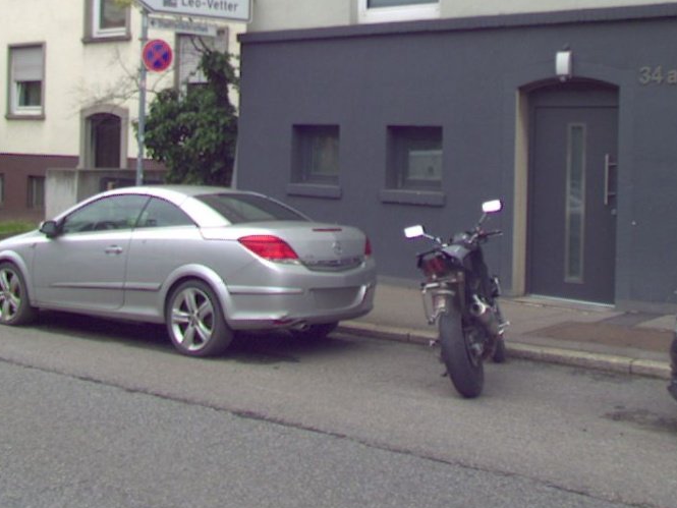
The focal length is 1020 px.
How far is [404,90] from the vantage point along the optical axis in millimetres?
11867

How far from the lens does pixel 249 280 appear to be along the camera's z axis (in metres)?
8.12

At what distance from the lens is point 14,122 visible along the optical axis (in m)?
22.0

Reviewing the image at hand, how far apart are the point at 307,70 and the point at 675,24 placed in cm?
466

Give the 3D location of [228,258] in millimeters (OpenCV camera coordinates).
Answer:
(-888, 24, 8186)

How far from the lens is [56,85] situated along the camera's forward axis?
21044mm

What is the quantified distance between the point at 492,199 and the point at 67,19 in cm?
1269

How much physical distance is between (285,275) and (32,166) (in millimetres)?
15193

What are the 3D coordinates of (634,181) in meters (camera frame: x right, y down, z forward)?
(2.95, -0.72, 10.28)

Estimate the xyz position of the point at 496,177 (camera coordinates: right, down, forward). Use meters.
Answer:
(1.72, -0.82, 11.19)

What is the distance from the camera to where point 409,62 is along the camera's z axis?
466 inches

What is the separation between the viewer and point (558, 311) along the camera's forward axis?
10838mm

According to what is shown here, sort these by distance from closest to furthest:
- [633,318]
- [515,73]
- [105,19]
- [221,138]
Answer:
[633,318]
[515,73]
[221,138]
[105,19]

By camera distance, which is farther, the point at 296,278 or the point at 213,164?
the point at 213,164

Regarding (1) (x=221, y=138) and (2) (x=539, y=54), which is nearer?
(2) (x=539, y=54)

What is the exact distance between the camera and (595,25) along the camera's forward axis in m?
10.4

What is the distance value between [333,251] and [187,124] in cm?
642

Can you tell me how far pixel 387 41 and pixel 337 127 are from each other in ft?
4.13

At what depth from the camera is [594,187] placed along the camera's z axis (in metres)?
10.8

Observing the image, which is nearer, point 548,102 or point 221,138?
point 548,102

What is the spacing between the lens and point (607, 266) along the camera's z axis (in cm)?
1085

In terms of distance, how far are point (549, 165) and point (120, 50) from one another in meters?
11.2

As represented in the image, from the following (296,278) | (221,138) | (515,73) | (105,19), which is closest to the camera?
(296,278)
